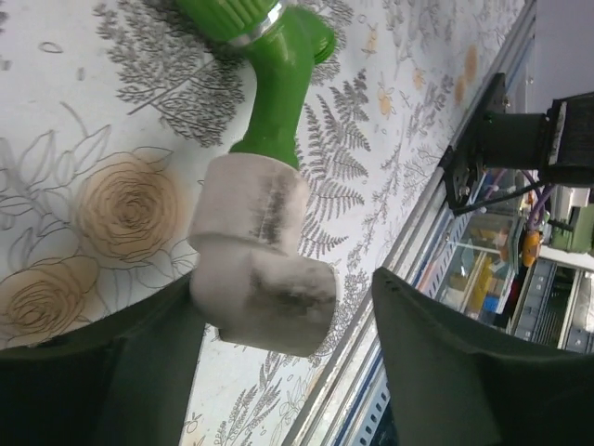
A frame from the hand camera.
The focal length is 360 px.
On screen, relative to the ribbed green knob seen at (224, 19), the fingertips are lower.
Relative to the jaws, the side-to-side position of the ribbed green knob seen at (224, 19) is 0.8 in to the left.
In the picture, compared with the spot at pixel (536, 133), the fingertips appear lower.
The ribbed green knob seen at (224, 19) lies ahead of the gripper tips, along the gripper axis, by 1.9 in.
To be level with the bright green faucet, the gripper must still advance 2.1 in.
